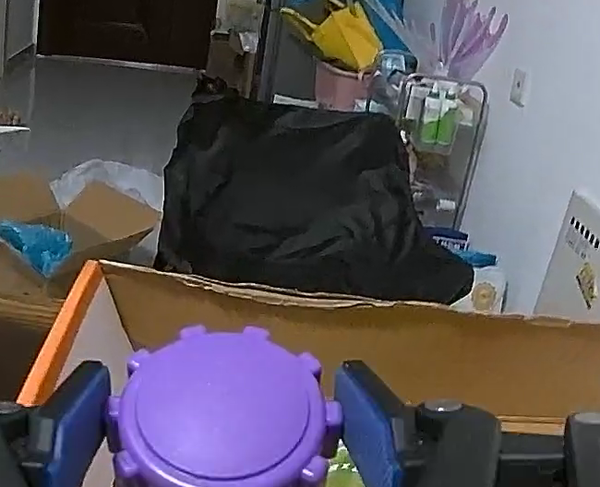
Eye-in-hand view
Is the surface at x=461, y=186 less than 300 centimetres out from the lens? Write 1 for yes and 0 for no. 1
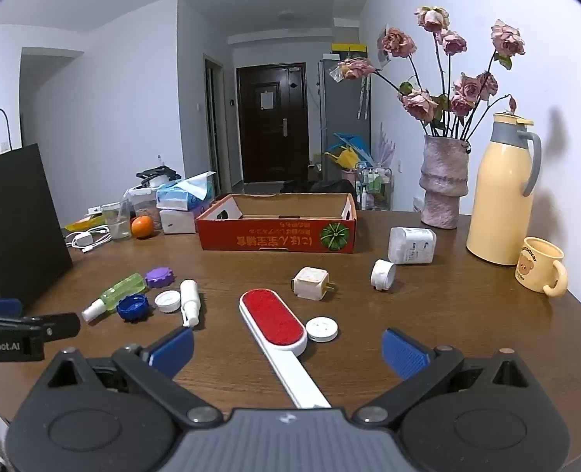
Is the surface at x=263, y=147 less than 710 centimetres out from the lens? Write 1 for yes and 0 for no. 1
